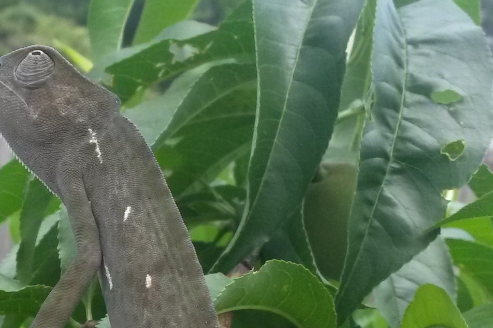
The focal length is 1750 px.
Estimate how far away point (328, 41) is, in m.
0.447
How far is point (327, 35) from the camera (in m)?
0.448
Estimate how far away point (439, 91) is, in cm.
43.9
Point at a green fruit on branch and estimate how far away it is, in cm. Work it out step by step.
Location: (329, 214)
Edge pixels: (325, 276), (334, 164)
Size in the image = √((334 − 325)² + (276 − 164)²) = 112 px
Physical size ≈ 3.2 cm
Distance from the camera = focal length × physical size / size in the image = 1750 × 3.2 / 112 = 50.0 cm
